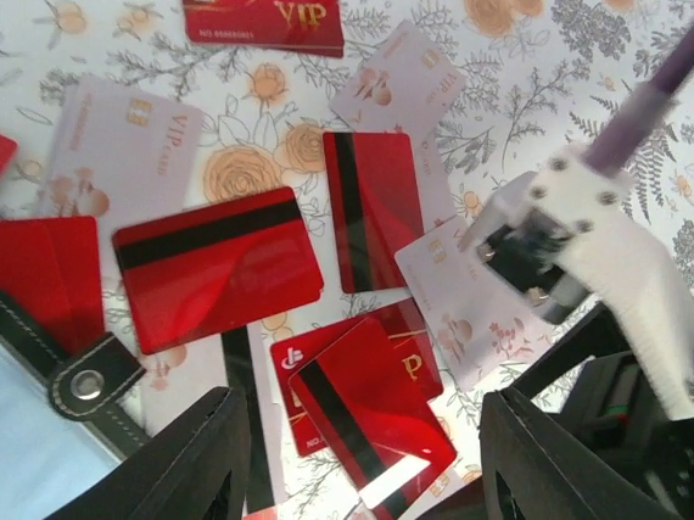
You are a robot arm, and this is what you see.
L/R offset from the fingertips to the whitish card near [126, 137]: 4.2 inches to the left
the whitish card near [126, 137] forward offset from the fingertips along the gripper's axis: 6.1 inches
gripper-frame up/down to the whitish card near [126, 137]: 0.3 inches up
